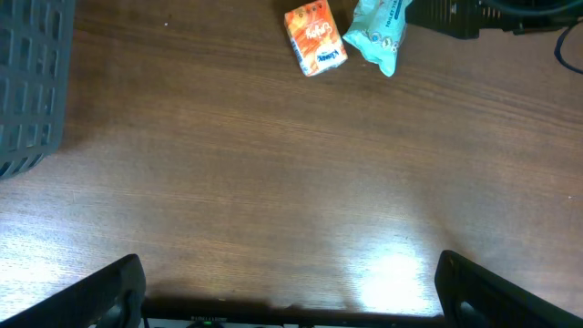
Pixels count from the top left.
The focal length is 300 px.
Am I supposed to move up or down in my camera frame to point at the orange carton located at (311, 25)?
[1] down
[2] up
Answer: [2] up
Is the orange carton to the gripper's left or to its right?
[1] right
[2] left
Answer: [1] right
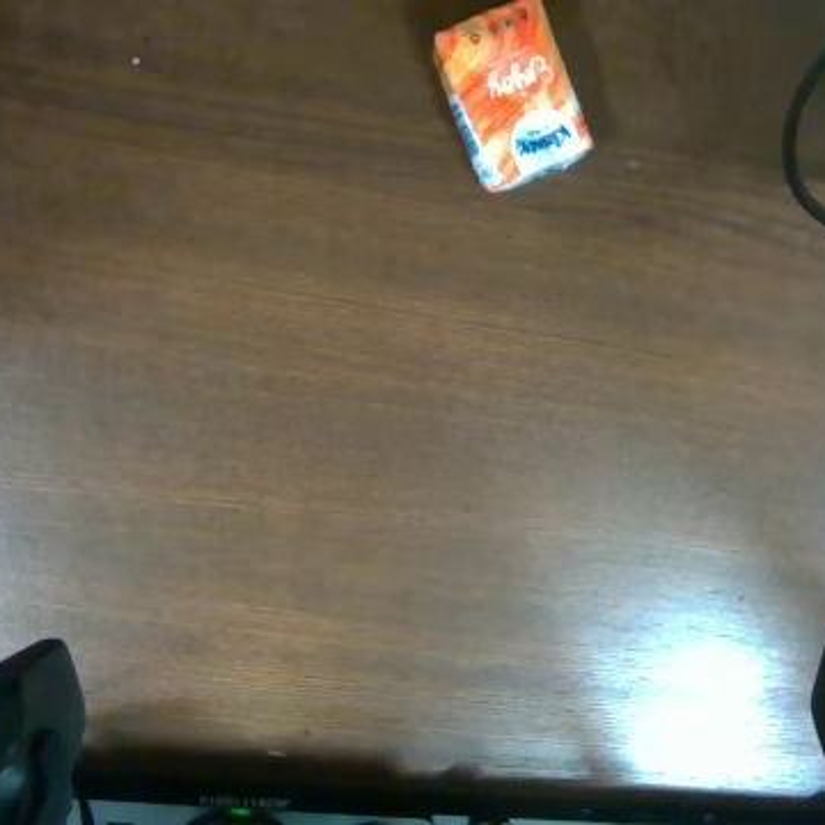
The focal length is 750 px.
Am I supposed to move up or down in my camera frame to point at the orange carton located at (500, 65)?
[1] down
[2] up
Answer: [2] up
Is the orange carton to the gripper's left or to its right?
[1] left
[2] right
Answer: [2] right
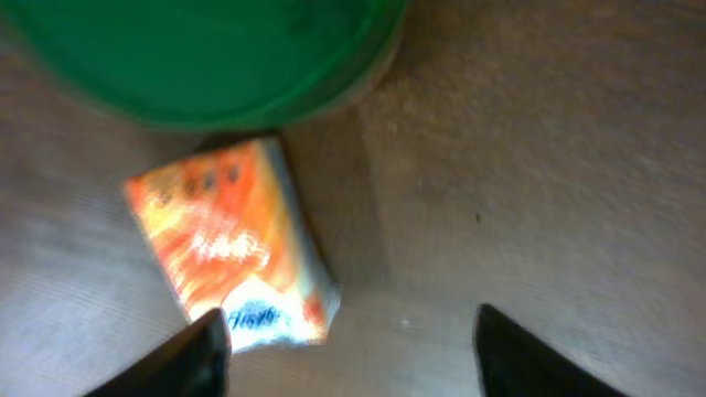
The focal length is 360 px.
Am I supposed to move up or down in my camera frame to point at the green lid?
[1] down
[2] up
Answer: [2] up
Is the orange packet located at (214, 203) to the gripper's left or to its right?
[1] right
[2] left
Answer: [2] left
